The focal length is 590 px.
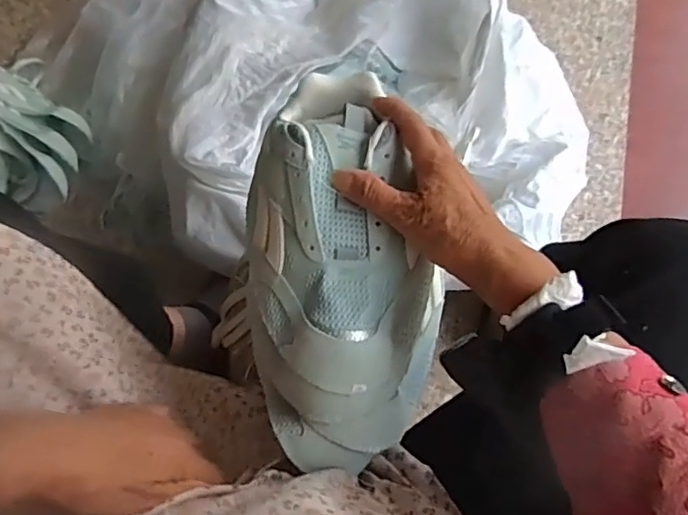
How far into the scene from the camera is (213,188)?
72.9 cm

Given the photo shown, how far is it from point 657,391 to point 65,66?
1001 millimetres

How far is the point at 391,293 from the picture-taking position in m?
0.408

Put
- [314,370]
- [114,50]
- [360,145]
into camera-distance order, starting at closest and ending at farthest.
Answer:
[314,370] < [360,145] < [114,50]

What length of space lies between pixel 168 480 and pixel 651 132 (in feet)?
3.243

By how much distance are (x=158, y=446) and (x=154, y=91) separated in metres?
0.698

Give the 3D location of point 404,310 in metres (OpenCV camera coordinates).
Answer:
(0.043, 0.038, 0.414)

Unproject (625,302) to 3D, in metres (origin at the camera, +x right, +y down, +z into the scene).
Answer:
(0.194, 0.031, 0.404)

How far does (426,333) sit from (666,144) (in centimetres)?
77.6

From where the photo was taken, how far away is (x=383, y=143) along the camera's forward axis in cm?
41.7

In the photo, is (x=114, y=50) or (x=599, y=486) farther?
(x=114, y=50)

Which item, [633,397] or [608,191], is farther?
[608,191]

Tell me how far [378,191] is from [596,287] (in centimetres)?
17.9

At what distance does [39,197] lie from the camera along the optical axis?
86.5cm

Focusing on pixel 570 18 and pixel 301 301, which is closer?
pixel 301 301

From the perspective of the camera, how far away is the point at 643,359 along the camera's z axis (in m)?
0.311

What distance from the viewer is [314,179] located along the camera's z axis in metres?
0.407

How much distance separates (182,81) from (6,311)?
525 millimetres

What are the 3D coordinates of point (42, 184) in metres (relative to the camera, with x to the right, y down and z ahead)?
(-0.439, -0.106, 0.853)

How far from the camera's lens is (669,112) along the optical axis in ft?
3.376

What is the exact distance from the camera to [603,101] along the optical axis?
1012 millimetres

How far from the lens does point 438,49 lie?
86.2 cm

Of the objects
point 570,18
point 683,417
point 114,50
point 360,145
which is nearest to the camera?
point 683,417
